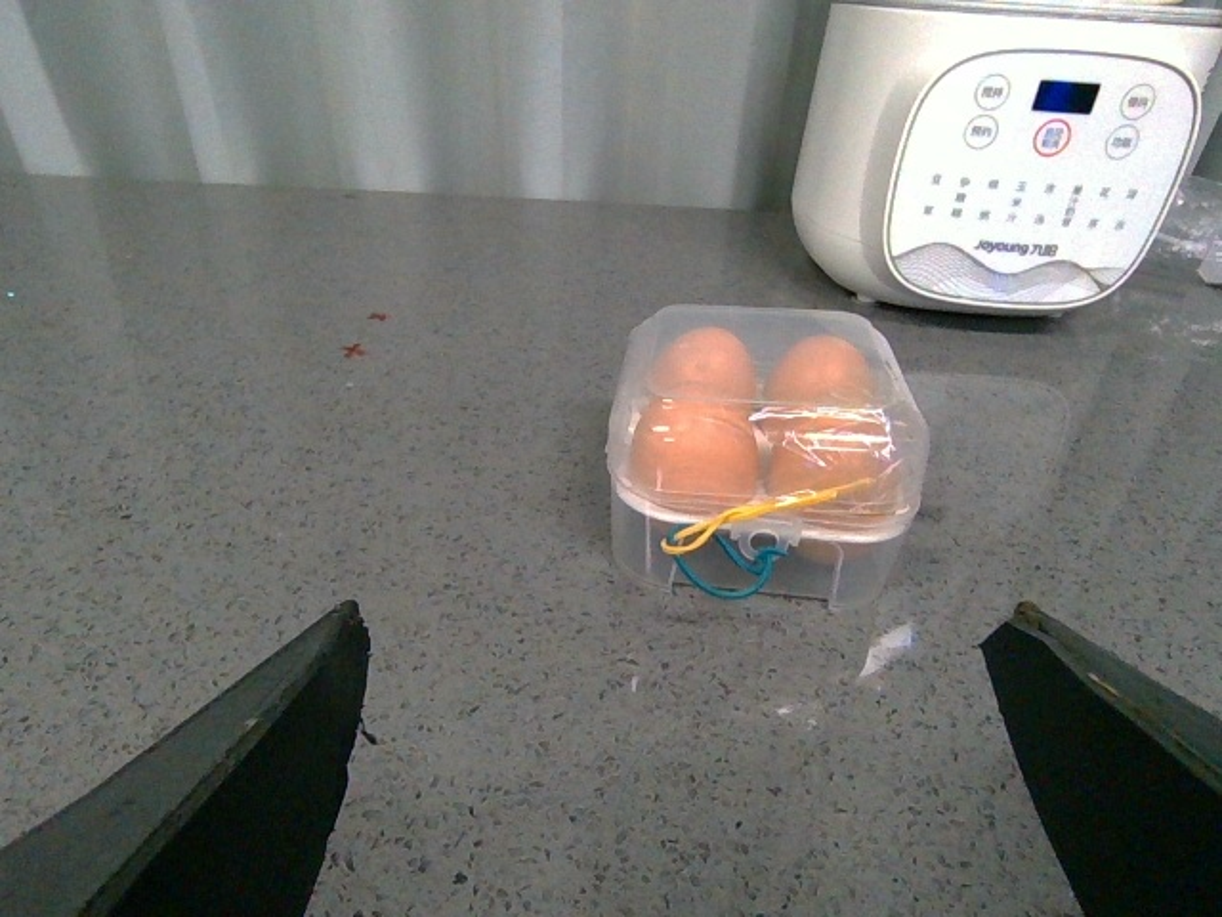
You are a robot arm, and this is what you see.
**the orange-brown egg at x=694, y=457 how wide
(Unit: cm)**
~3.9 centimeters

